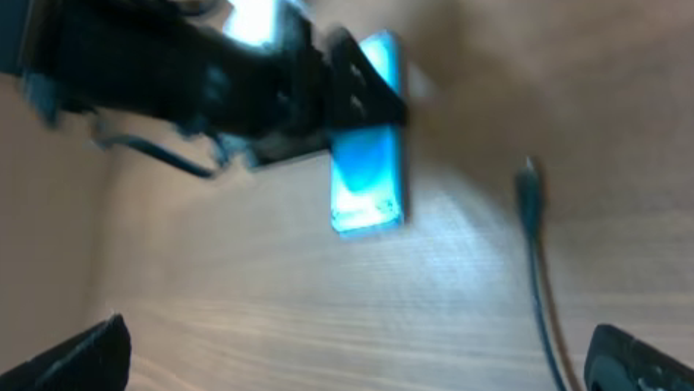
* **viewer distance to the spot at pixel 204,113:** 0.247 meters
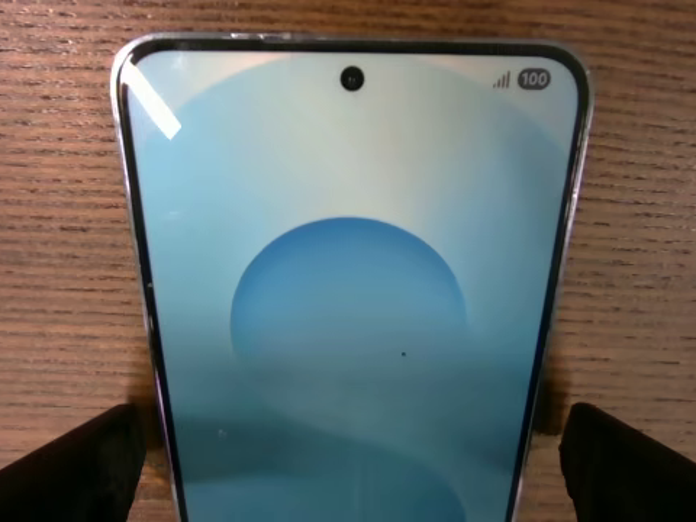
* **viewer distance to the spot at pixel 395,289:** 0.085 meters
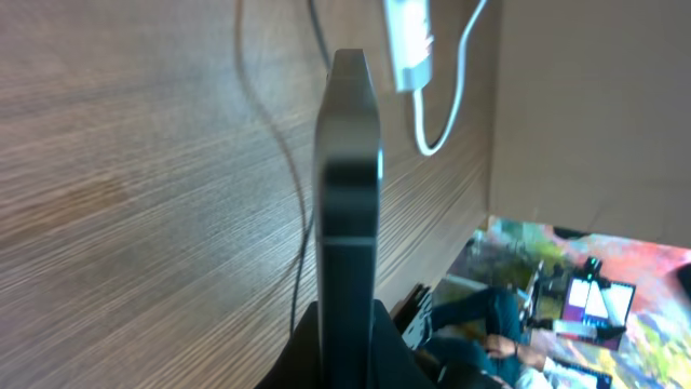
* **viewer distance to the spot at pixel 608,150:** 0.679 meters
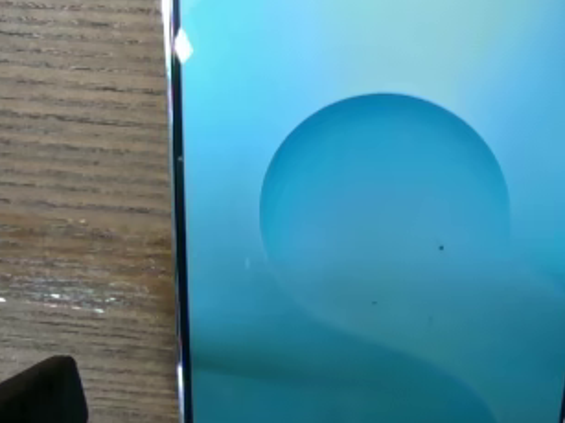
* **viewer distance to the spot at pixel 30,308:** 0.126 meters
